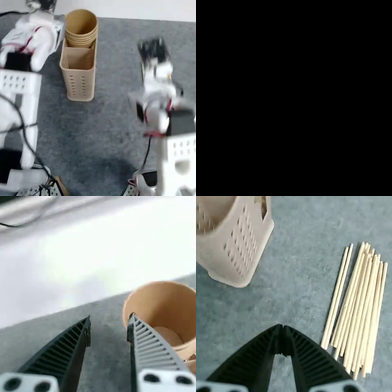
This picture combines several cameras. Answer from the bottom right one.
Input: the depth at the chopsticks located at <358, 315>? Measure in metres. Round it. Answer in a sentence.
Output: From where the picture was taken, the chopsticks located at <358, 315> is about 0.29 m away.
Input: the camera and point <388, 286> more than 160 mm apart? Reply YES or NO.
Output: YES
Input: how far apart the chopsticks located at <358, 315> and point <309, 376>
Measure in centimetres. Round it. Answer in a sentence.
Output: The straight-line distance between the chopsticks located at <358, 315> and point <309, 376> is 23 cm.
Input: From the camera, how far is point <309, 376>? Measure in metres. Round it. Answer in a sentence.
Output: The camera sees point <309, 376> at a depth of 0.08 m.
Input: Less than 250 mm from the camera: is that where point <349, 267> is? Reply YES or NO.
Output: NO
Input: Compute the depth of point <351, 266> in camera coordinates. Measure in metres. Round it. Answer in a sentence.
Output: From the lens, point <351, 266> is about 0.33 m away.
